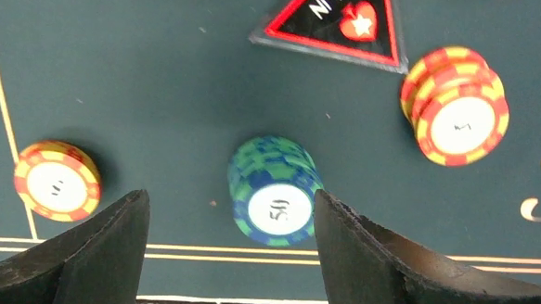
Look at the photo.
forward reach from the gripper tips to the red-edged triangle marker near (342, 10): 7.0 cm
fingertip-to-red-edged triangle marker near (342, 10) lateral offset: right by 4.6 cm
